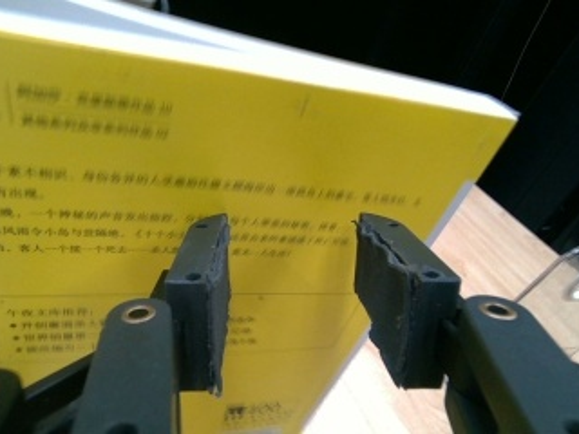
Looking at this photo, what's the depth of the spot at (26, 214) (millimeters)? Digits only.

104

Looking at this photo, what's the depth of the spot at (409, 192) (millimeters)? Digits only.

136

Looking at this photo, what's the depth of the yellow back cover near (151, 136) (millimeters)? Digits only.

100

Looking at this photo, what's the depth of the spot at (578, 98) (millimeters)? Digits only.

1303

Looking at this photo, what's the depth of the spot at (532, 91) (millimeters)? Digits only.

1353

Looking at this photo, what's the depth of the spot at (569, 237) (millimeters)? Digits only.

1484

